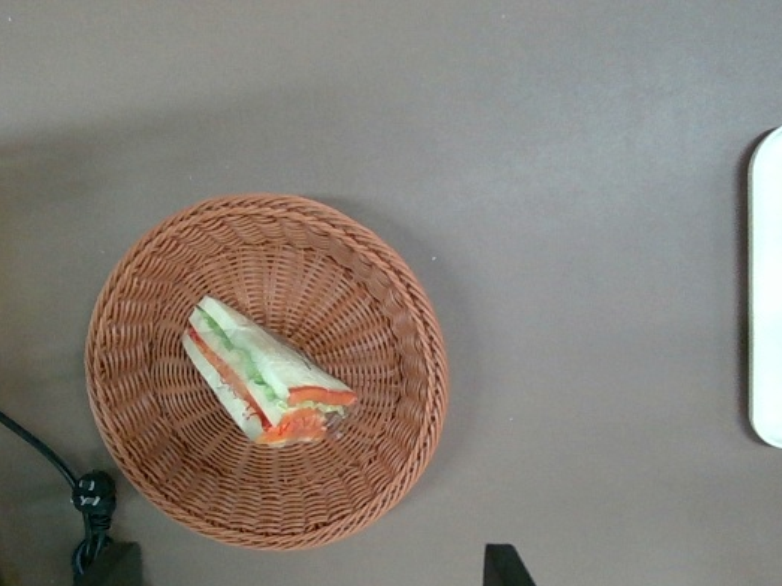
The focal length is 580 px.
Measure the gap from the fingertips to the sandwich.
247 mm.
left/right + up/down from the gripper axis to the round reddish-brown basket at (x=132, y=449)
182 mm to the left, 72 mm down.
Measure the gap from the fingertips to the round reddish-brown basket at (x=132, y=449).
378 mm.
